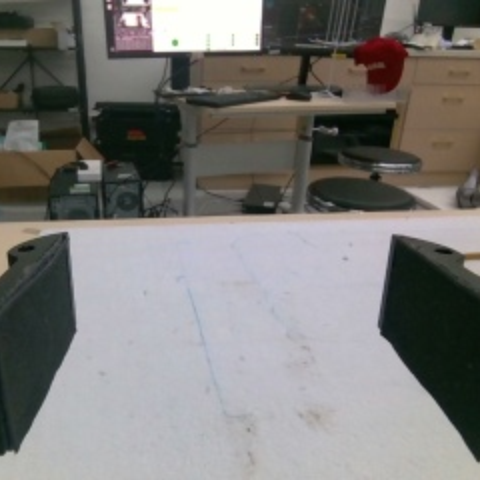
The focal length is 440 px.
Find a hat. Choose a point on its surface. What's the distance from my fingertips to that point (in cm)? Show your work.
Where the fingertips would meet: at (223, 268), depth ≈ 11.4 cm
Hat: at (381, 55), depth ≈ 159.1 cm
Forward = object depth - fingertip depth = 159.1 - 11.4 = 147.7 cm
Right of the fingertips ≈ 70.8 cm
Down from the fingertips ≈ -68.9 cm
Straight-line distance = √(forward² + right² + down²) = √(147.7² + 70.8² + (-68.9)²) = 177.7 cm
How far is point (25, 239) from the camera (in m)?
0.45
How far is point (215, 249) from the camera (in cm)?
39.2
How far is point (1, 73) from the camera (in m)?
2.91
